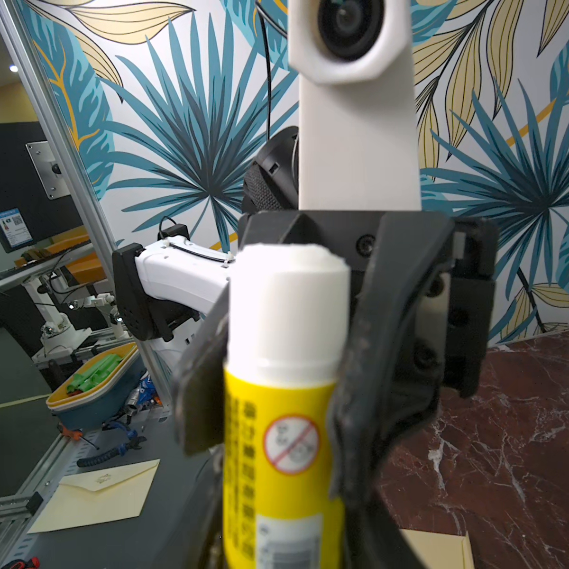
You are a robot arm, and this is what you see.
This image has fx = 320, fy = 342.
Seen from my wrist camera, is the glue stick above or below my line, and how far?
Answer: up by 41 mm
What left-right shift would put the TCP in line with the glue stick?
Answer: left by 2 mm
